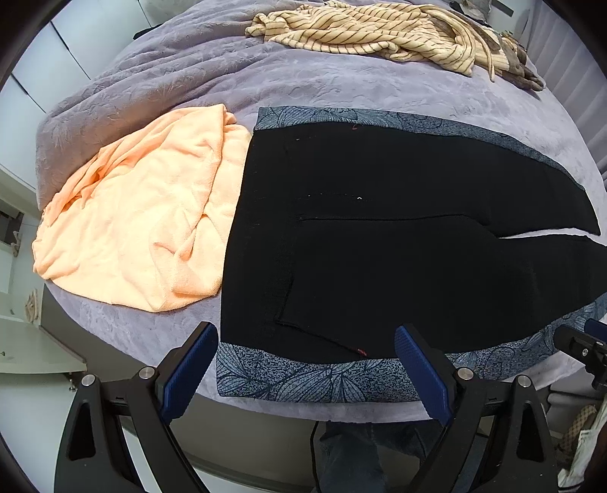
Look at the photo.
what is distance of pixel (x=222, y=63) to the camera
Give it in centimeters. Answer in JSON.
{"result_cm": 32.1}

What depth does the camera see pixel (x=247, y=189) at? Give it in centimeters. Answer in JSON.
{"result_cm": 25.5}

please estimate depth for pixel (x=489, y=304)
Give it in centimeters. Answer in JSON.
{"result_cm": 18.5}

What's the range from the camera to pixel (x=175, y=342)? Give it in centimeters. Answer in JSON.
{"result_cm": 22.2}

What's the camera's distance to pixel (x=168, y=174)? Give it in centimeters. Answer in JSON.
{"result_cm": 26.8}

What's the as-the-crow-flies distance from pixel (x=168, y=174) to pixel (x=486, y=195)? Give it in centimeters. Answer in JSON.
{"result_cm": 42.6}

